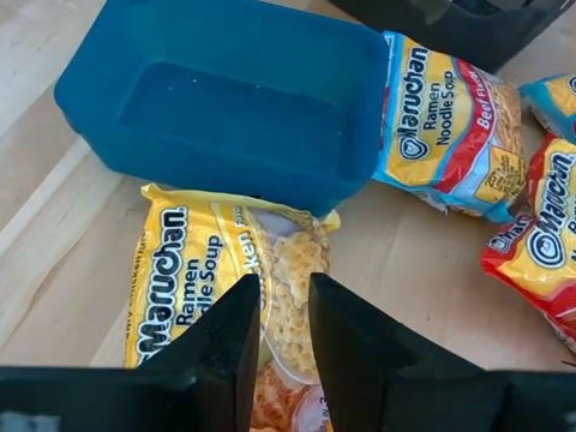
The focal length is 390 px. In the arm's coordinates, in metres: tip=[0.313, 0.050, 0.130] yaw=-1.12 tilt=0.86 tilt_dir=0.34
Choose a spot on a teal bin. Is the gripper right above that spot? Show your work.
Teal bin: pixel (217, 108)
Spot straight below the gripper: (234, 363)
Gap right in the image: about -0.017 m
Gap up in the image: about 0.187 m
Image right, in the arm's axes = (cos(yaw), sin(yaw)) = (cos(-1.12), sin(-1.12)) = (0.436, -0.900)
Image up, in the arm's axes = (-sin(yaw), cos(yaw)) = (0.900, 0.436)
Move = gap right * image right + gap up * image up = -0.017 * (0.436, -0.900) + 0.187 * (0.900, 0.436) = (0.161, 0.097) m
New position = tip + move = (0.313, 0.050) + (0.161, 0.097) = (0.474, 0.147) m
Distance to move = sqrt(0.161^2 + 0.097^2) = 0.188 m
Lined up (within 0.02 m)? 0.188 >= 0.02, so no
